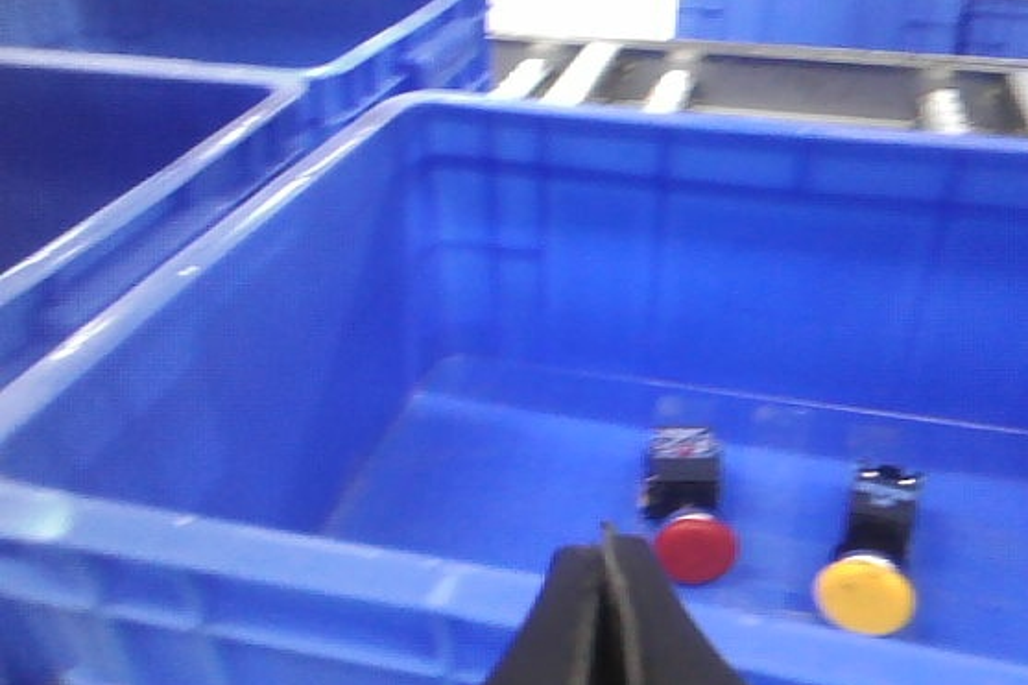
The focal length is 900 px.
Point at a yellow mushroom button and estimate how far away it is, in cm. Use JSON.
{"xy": [862, 593], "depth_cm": 35.7}
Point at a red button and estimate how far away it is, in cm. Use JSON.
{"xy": [694, 547], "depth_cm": 38.1}
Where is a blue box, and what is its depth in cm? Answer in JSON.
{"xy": [314, 13], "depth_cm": 73.2}
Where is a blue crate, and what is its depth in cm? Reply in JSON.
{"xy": [872, 4], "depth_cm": 106.6}
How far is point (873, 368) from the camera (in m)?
0.467
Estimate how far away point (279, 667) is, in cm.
22.5
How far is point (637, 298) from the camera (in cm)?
47.7
